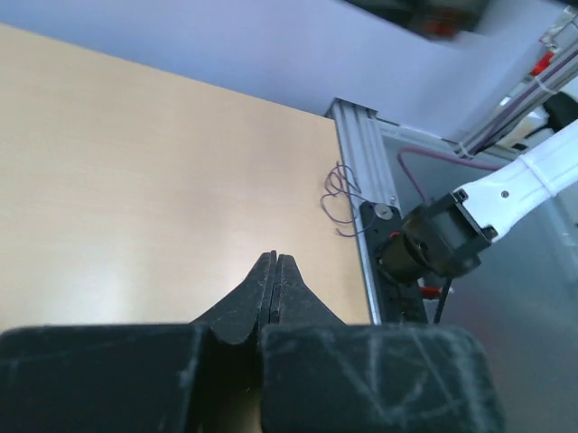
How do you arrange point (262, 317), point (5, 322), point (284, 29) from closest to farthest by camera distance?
1. point (262, 317)
2. point (5, 322)
3. point (284, 29)

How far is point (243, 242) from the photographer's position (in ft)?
1.36

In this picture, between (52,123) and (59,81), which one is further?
(59,81)

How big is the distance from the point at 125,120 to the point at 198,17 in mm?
176

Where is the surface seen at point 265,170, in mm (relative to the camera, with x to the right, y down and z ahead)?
(-36, -69, 484)

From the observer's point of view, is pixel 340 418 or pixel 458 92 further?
pixel 458 92

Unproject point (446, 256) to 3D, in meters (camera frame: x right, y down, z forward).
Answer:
(0.162, 0.037, 0.368)

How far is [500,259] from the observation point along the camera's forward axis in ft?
1.99

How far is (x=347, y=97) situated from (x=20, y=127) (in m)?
0.47

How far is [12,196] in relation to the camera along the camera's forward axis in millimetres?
335

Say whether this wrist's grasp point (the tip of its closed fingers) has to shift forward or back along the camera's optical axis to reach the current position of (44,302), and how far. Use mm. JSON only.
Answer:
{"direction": "forward", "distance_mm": 153}

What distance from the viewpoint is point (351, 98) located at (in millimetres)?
622

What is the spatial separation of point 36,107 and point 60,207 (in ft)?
0.44

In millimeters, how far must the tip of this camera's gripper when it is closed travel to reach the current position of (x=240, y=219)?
285

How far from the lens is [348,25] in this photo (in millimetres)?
507

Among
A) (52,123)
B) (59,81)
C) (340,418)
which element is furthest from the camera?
(59,81)

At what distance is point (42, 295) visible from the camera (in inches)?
12.00

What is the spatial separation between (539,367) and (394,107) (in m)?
0.48

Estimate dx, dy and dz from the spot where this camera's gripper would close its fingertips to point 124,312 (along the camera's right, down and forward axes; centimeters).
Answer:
(-14.9, 6.8, 17.5)

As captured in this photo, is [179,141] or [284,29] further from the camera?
[284,29]

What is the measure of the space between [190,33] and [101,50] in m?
0.13

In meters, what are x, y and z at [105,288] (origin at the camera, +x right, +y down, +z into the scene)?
(-0.175, 0.062, 0.329)

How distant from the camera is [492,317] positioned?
524 mm

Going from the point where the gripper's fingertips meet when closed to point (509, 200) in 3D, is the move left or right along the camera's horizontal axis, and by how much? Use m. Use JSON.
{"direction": "right", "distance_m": 0.220}

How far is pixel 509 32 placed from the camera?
53.9cm

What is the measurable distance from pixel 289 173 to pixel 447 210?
0.720 feet

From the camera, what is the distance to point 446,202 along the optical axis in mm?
369
